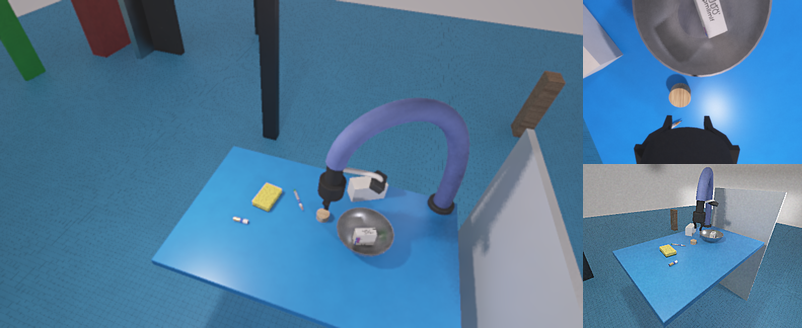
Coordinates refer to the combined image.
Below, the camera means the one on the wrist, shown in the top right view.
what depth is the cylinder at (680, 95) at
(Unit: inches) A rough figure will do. roughly 10 in
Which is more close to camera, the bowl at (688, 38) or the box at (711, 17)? the box
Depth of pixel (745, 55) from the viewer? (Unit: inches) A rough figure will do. roughly 8 in
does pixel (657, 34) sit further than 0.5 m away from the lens no
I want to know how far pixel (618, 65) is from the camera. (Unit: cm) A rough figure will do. roughly 26 cm
